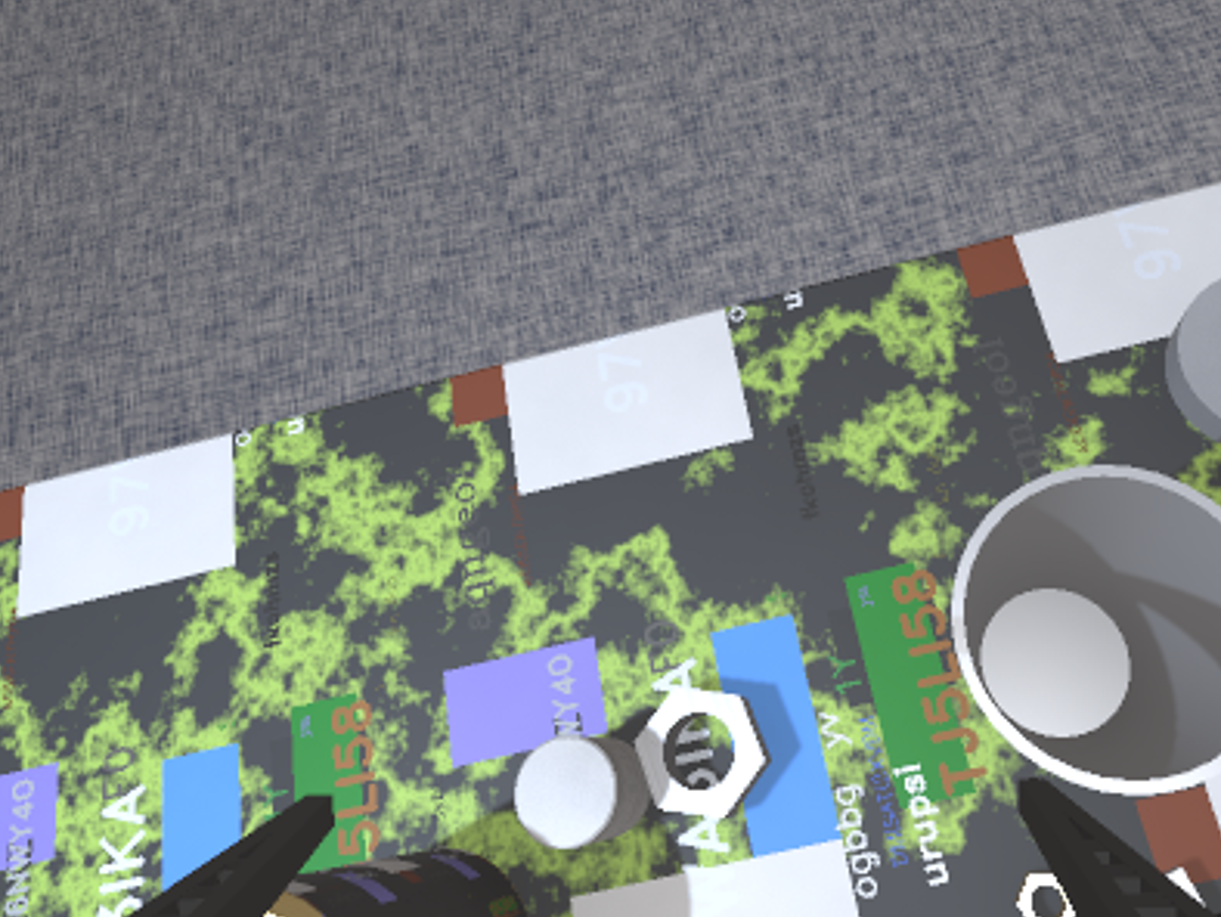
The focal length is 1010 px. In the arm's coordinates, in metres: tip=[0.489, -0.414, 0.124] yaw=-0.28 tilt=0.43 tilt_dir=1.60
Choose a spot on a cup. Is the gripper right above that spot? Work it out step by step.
Cup: at (1120, 630)
Where the gripper would land: (810, 777)
Error right in the picture ≈ 0.108 m
Error up in the picture ≈ 0.045 m
Picture right, in the arm's axes = (cos(yaw), sin(yaw)) = (cos(-0.28), sin(-0.28)) = (0.961, -0.276)
Picture up, in the arm's axes = (-sin(yaw), cos(yaw)) = (0.276, 0.961)
Move = error right × picture right + error up × picture up = 0.108 × (0.961, -0.276) + 0.045 × (0.276, 0.961) = (0.116, 0.013) m
Goal = tip + move = (0.489, -0.414) + (0.116, 0.013) = (0.605, -0.401) m
Distance to move = √(0.116² + 0.013²) = 0.117 m
Lined up (within 0.02 m)? 0.117 ≥ 0.02, so no
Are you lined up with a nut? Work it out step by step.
Nut: at (664, 754)
Where the gripper would land: (810, 777)
Error right in the picture ≈ -0.047 m
Error up in the picture ≈ 0.008 m
Picture right, in the arm's axes = (cos(yaw), sin(yaw)) = (cos(-0.28), sin(-0.28)) = (0.961, -0.276)
Picture up, in the arm's axes = (-sin(yaw), cos(yaw)) = (0.276, 0.961)
Move = error right × picture right + error up × picture up = -0.047 × (0.961, -0.276) + 0.008 × (0.276, 0.961) = (-0.043, 0.021) m
Goal = tip + move = (0.489, -0.414) + (-0.043, 0.021) = (0.446, -0.393) m
Distance to move = √((-0.043)² + 0.021²) = 0.048 m
Lined up (within 0.02 m)? 0.048 ≥ 0.02, so no
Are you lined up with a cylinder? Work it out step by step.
Cylinder: at (581, 791)
Where the gripper would land: (810, 777)
Error right in the picture ≈ -0.066 m
Error up in the picture ≈ -0.001 m
Picture right, in the arm's axes = (cos(yaw), sin(yaw)) = (cos(-0.28), sin(-0.28)) = (0.961, -0.276)
Picture up, in the arm's axes = (-sin(yaw), cos(yaw)) = (0.276, 0.961)
Move = error right × picture right + error up × picture up = -0.066 × (0.961, -0.276) + (-0.001) × (0.276, 0.961) = (-0.064, 0.017) m
Goal = tip + move = (0.489, -0.414) + (-0.064, 0.017) = (0.425, -0.397) m
Distance to move = √((-0.064)² + 0.017²) = 0.066 m
Lined up (within 0.02 m)? 0.066 ≥ 0.02, so no
